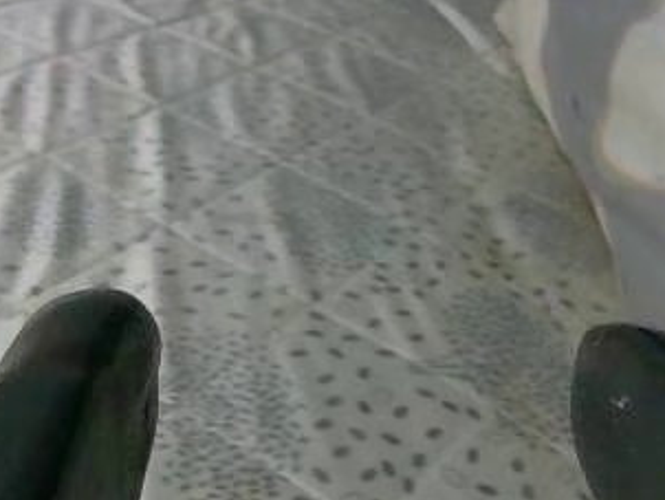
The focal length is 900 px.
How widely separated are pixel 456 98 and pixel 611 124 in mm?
160

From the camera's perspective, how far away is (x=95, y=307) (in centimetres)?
9.4

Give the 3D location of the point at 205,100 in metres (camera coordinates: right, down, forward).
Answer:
(-0.087, -0.102, 0.616)

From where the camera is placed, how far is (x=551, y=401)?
42.8cm

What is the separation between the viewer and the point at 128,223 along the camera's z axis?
491 millimetres

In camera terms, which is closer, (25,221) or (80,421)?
(80,421)

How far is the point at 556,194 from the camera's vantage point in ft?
1.917

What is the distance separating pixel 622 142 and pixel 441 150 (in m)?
0.129

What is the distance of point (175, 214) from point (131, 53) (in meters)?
0.204

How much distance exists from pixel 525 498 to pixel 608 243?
22.0 centimetres

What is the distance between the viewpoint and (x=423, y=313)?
18.31 inches

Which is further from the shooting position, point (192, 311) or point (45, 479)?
point (192, 311)

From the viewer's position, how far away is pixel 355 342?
1.443 feet

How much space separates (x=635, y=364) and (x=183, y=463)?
29.8 cm

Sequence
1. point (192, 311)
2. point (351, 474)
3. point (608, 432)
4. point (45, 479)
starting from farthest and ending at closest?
point (192, 311) > point (351, 474) > point (608, 432) > point (45, 479)

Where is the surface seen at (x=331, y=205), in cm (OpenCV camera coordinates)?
(-0.1, -2.6, 53.2)

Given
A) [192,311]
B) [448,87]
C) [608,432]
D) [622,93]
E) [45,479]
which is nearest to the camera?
[45,479]

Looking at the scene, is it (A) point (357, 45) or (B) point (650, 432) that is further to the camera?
(A) point (357, 45)

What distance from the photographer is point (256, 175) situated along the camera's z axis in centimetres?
54.8

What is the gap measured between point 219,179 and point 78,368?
465 millimetres

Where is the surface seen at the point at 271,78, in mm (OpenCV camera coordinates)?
(-44, -124, 654)

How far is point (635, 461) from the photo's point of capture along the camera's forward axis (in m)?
0.089

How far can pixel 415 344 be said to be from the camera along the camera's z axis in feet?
1.458
